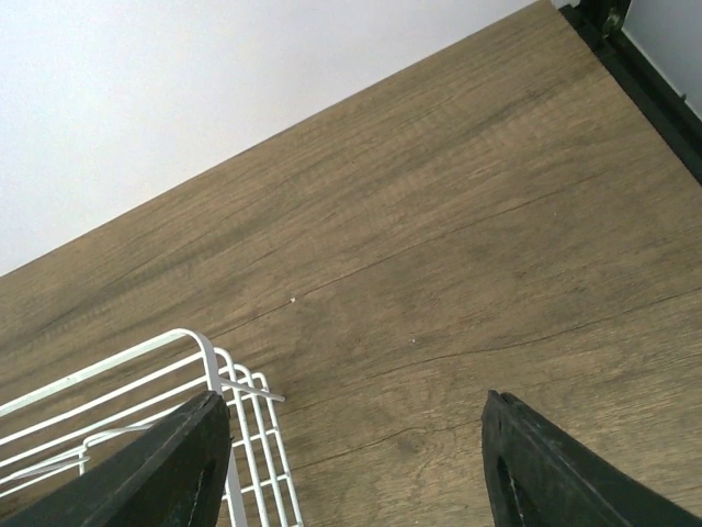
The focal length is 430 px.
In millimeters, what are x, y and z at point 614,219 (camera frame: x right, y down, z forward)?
(185, -31, 295)

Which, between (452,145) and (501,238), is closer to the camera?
(501,238)

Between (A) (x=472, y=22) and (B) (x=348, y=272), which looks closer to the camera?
(B) (x=348, y=272)

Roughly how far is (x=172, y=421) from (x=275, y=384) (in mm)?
263

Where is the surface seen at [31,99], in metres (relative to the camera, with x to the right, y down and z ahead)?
(-0.232, -0.120, 0.309)

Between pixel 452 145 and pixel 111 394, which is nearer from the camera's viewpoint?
pixel 111 394

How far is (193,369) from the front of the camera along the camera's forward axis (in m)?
0.359

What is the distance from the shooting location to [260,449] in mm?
318

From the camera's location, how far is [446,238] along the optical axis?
0.328 metres

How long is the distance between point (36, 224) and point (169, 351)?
0.200 metres

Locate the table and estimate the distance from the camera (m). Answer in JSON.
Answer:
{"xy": [439, 242], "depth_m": 0.329}

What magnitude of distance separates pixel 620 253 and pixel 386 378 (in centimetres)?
18.2

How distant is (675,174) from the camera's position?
292mm

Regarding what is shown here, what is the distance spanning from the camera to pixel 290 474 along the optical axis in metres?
0.304

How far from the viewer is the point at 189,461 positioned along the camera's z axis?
80mm

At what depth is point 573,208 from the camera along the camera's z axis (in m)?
0.306

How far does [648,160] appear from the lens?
0.985ft

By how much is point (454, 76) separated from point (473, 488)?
0.324 m
